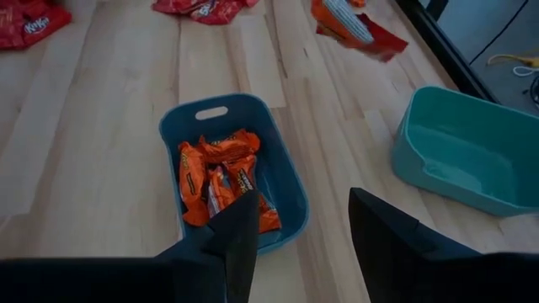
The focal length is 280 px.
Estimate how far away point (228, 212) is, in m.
0.083
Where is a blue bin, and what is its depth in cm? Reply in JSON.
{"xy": [248, 116], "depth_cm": 29.4}
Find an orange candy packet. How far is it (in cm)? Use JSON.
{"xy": [191, 156], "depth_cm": 25.1}
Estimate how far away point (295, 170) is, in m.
0.233
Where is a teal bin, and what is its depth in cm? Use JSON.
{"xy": [465, 155], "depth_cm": 32.3}
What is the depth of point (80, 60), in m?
0.376
